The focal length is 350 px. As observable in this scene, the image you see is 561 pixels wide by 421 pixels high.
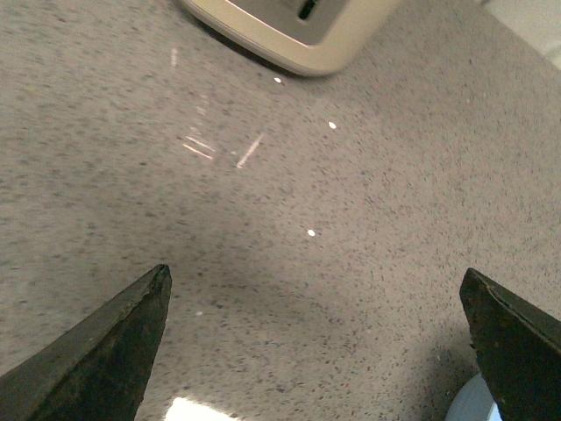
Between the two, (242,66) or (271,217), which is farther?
(242,66)

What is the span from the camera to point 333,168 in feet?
0.884

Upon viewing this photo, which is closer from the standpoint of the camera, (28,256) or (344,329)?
(28,256)

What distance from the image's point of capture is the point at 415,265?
0.273m

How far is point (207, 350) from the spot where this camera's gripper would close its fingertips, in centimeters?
12.5

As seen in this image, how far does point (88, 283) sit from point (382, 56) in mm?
310

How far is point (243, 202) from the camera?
0.233m

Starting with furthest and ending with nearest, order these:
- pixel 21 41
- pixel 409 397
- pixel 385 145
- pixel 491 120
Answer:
pixel 491 120 → pixel 385 145 → pixel 409 397 → pixel 21 41

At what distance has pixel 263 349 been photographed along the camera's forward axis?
21.1 centimetres

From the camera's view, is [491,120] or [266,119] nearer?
[266,119]

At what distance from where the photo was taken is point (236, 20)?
226 millimetres

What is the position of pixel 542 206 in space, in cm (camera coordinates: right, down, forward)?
(27.1, -1.0, 35.9)

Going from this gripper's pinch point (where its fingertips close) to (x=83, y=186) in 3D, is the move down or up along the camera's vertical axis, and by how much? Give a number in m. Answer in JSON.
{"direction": "up", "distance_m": 0.035}

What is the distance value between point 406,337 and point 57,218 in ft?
0.779

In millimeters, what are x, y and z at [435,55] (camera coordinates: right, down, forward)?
(162, -167, 363)

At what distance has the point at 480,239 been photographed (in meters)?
0.310

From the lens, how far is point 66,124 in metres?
0.204

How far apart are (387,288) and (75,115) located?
23.6 cm

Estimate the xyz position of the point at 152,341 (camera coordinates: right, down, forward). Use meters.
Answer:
(-0.033, 0.032, 0.089)

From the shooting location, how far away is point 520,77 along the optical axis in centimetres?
41.3

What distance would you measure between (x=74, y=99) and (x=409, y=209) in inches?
9.94

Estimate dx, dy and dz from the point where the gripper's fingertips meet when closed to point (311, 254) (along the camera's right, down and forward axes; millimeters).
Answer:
(11, 8, 139)

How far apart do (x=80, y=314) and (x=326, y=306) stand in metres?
0.146

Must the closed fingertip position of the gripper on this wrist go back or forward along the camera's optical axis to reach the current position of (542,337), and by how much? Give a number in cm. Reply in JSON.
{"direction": "back", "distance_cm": 2.9}

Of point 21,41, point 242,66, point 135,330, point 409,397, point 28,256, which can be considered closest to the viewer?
point 135,330

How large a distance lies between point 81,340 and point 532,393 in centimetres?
9.6

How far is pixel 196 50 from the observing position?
0.253 metres
